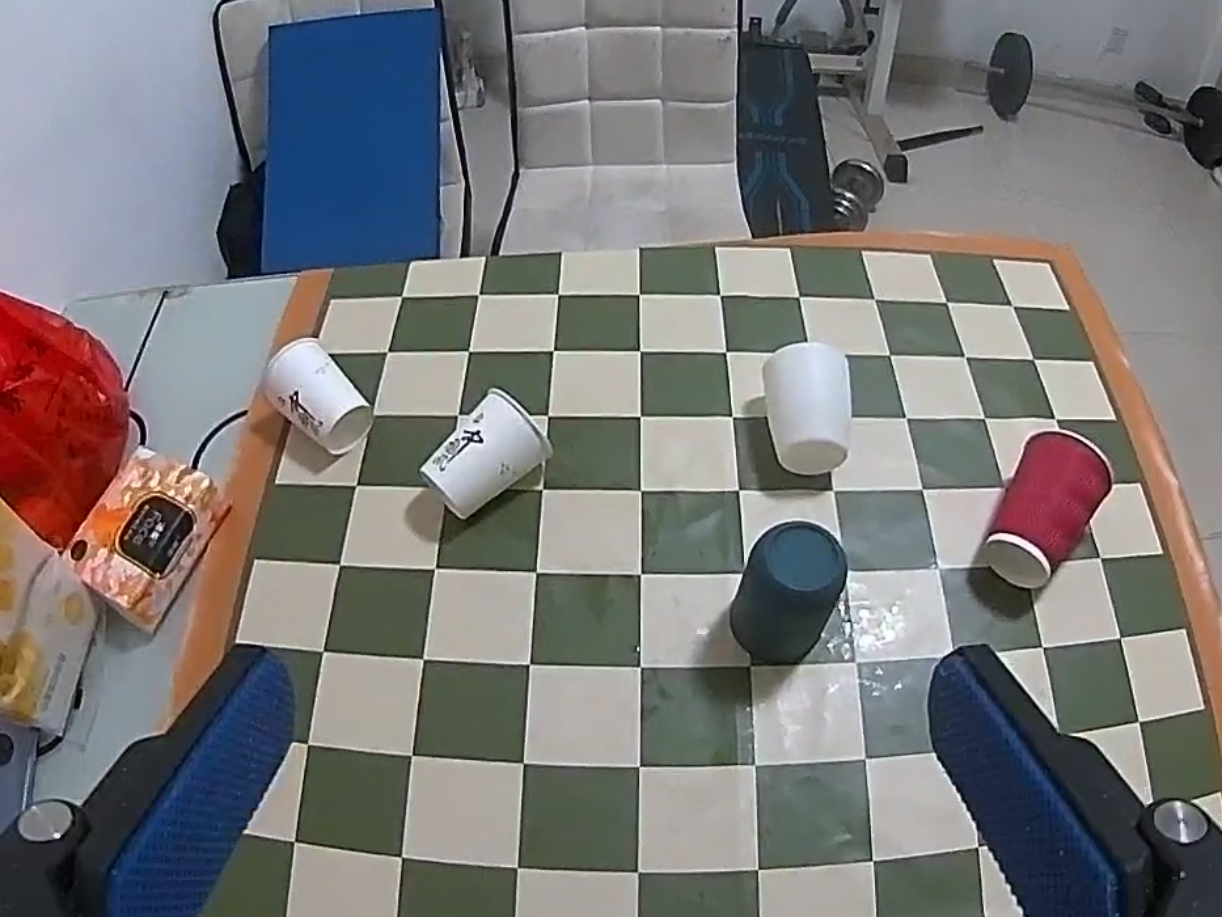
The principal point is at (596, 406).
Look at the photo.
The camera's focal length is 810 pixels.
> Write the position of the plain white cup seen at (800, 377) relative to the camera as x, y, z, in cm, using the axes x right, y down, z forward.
(15.4, -3.3, 62.9)
